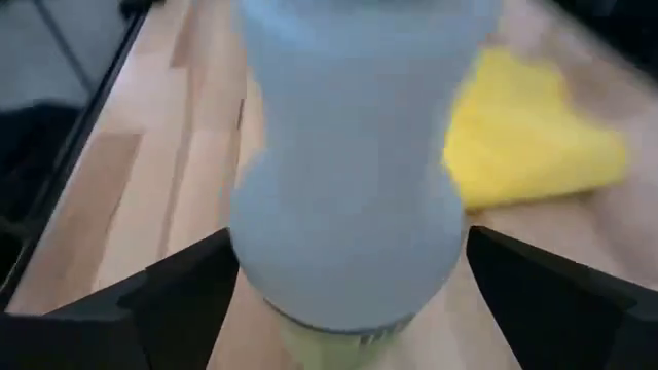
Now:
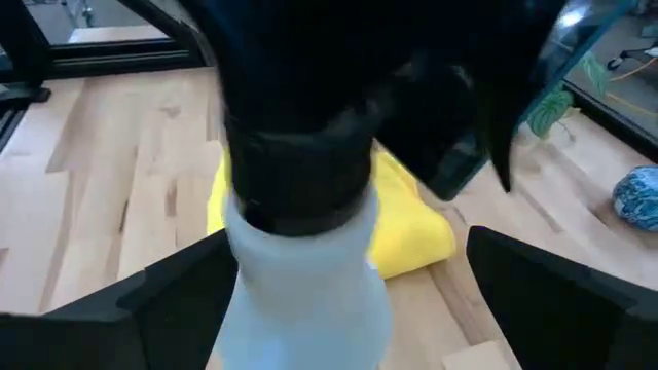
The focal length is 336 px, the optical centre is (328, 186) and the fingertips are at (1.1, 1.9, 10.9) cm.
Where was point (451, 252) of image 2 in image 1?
[618, 178]
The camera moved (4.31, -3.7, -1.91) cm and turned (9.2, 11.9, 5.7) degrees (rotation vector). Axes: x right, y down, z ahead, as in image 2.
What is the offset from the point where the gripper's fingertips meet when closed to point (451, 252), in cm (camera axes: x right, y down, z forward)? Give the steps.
Same point in image 1: (618, 178)
Lens distortion: small
Corrected for the turn = (618, 178) rotated by (-9.2, -11.9, -5.7) degrees = (515, 208)
Parallax in x = 515 − 451 = 64 px
Pixels from centre = 515 − 328 = 187 px
Depth = (focal length × move right − pixels from centre × move ahead) ÷ parallax = (336 × 4.31 − 187 × (-1.91)) ÷ 64 = (1448.16 − (-357.17)) ÷ 64 = 1805.33 ÷ 64 = 28.2 cm
Right of the camera ≈ 10.5 cm
Down from the camera ≈ 5.5 cm
Offset = (right, down, depth) − fingertips = (10.5, 5.5, 28.2) − (1.1, 1.9, 10.9) = (9.4, 3.6, 17.3) cm
If I closed now, would that point be between the fingertips? no
